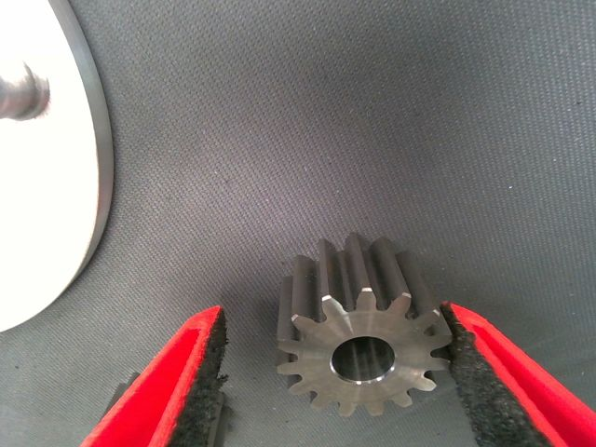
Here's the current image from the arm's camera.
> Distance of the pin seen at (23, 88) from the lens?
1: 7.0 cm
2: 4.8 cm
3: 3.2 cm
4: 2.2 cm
1
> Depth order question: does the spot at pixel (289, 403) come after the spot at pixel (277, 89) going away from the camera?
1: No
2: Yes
2
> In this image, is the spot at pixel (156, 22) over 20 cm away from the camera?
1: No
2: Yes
1
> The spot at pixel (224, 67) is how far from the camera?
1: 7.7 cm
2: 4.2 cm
1
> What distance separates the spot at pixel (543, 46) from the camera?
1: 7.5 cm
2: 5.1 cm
1
